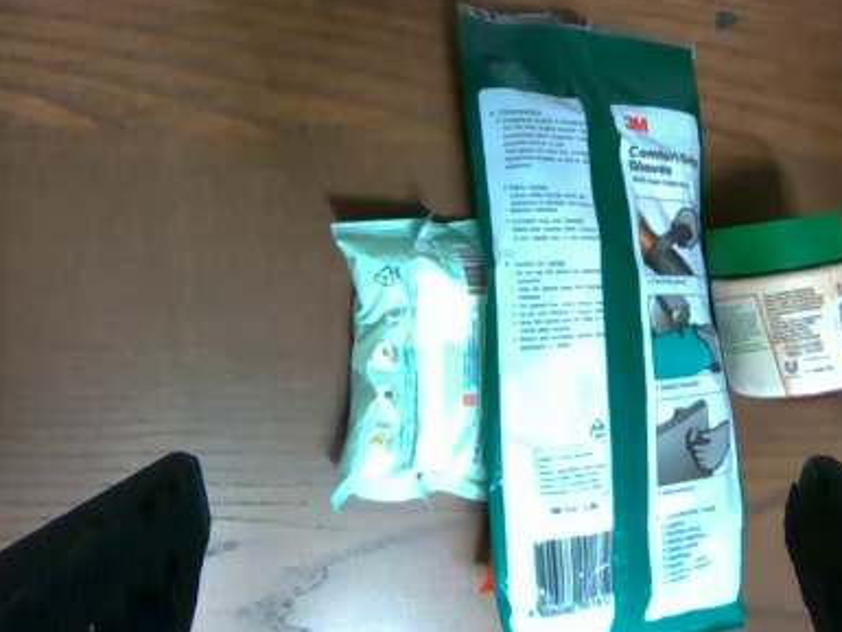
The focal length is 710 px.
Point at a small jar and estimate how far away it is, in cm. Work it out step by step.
Location: (786, 307)
Endpoints: (774, 223), (799, 396)
Span in pixels = sqrt((799 - 774)^2 + (396 - 223)^2) = 175 px
Physical span: about 8.0 cm
Depth = focal length * physical span / span in pixels = 710 * 8.0 / 175 = 32.5 cm
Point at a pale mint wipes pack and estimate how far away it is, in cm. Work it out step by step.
Location: (412, 453)
Endpoints: (408, 219), (408, 499)
Span in pixels = 499 - 219 = 280 px
Physical span: about 12.1 cm
Depth = focal length * physical span / span in pixels = 710 * 12.1 / 280 = 30.7 cm
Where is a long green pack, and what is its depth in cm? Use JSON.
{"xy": [615, 504], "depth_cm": 30.0}
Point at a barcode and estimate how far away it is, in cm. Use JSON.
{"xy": [571, 560], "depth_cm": 29.1}
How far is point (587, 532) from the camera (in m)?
0.294
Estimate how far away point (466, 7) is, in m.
0.345
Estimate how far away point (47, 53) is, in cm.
29.8
